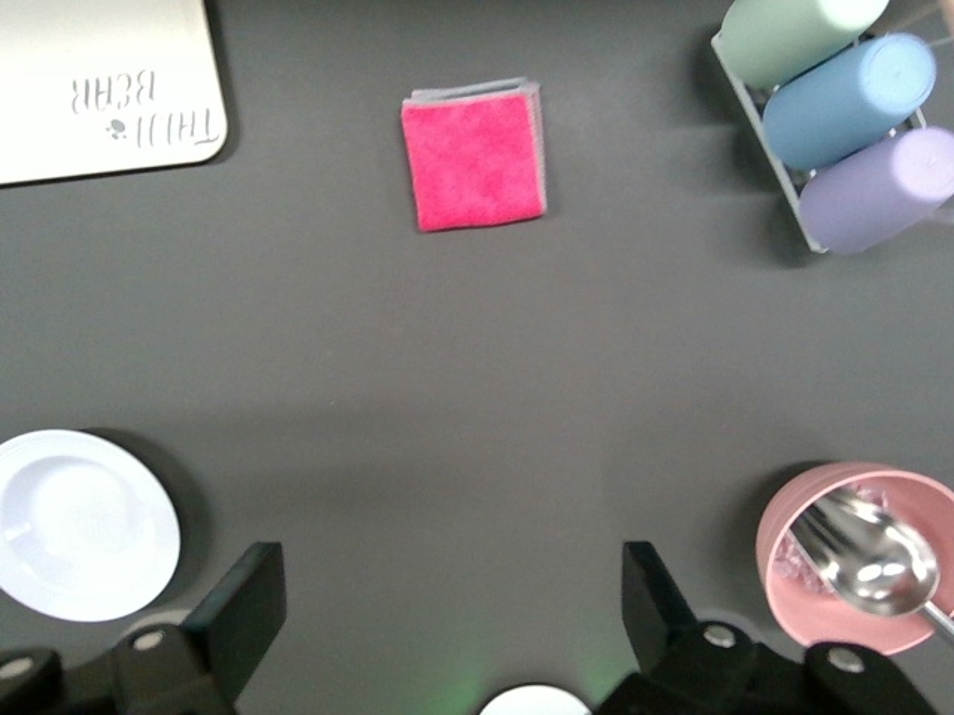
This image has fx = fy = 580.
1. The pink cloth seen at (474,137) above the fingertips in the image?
yes
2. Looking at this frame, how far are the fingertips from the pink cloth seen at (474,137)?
43.9 centimetres
